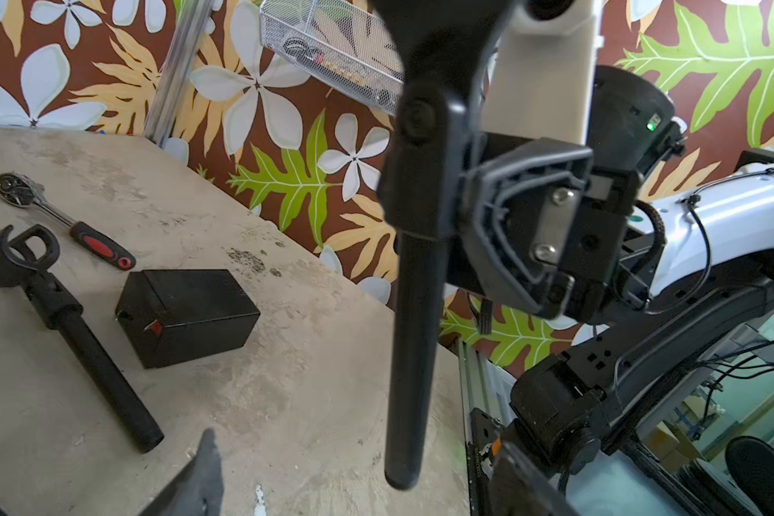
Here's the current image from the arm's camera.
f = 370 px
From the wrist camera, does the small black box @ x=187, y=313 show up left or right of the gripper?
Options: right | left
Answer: left
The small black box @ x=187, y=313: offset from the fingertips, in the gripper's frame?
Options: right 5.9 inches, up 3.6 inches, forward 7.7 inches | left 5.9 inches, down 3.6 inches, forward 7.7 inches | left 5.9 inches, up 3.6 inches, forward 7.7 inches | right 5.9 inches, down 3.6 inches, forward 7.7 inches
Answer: left 5.9 inches, down 3.6 inches, forward 7.7 inches
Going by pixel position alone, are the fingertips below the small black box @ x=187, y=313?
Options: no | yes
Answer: yes
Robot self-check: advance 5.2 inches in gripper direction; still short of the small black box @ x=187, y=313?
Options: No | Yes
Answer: Yes
